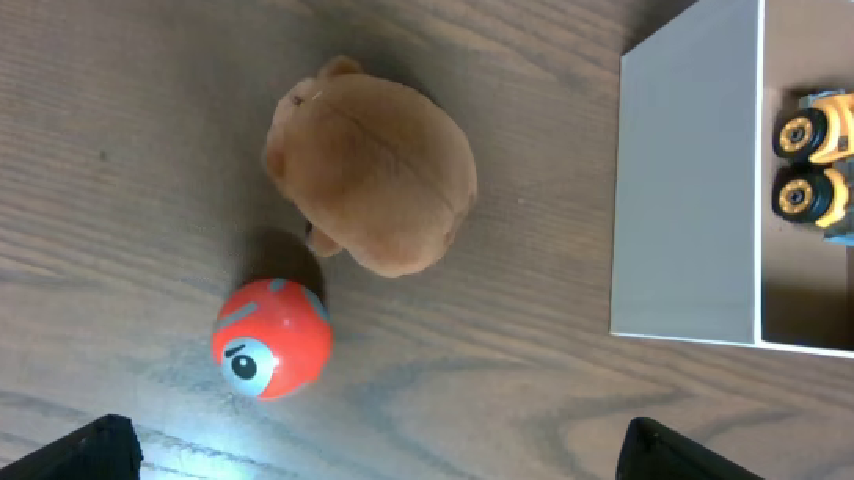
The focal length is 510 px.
What lateral offset separates the orange ball from the gripper's fingertips?
[1] right: 4.4 cm
[2] left: 4.4 cm
[2] left: 4.4 cm
Determine whether the gripper is lined up with the eye seen at (247, 364) to a tolerance of 5 cm.
[1] No
[2] Yes
[1] No
Gripper-frame vertical error to the brown plush toy (cm)?
up: 1.8 cm
quick check: the box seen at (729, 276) left or right of the tool tip
[1] right
[2] left
[1] right
